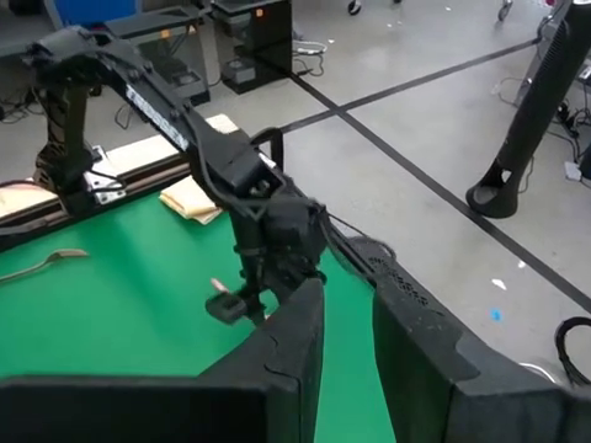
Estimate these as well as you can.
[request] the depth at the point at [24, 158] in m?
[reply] 2.24 meters
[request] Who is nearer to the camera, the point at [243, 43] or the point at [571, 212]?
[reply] The point at [571, 212]
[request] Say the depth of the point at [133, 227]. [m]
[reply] 0.78 meters
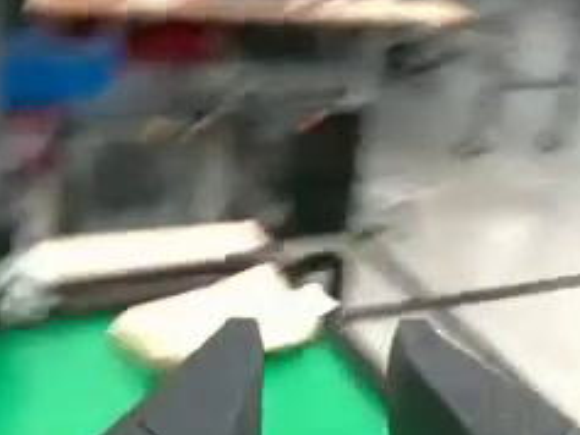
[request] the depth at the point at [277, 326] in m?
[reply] 0.84 meters
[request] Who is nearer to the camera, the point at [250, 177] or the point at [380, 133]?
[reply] The point at [250, 177]
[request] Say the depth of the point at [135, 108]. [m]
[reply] 2.67 meters
